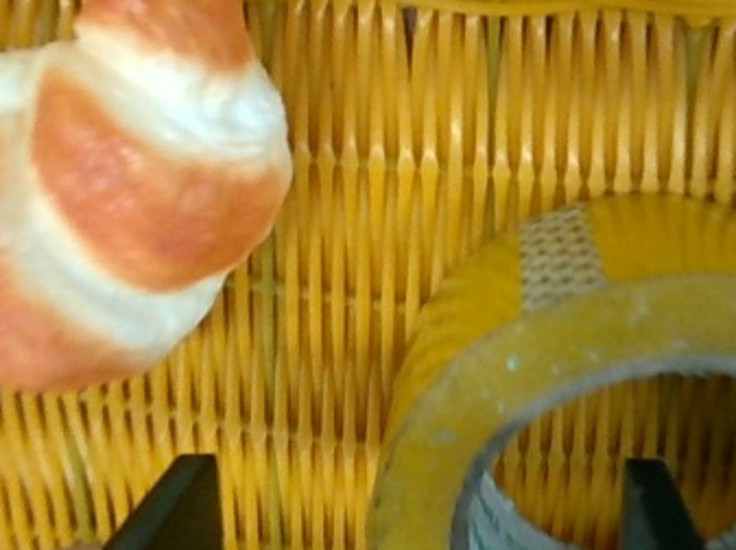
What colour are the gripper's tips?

Black or very dark.

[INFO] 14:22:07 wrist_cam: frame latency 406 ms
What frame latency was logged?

The logged frame latency was 406 ms.

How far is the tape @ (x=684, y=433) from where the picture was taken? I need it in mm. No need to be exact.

194mm

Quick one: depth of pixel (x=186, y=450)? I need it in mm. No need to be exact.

210mm

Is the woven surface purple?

No, it's yellow.

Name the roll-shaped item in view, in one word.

Tape

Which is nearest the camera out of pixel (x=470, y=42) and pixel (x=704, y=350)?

pixel (x=704, y=350)

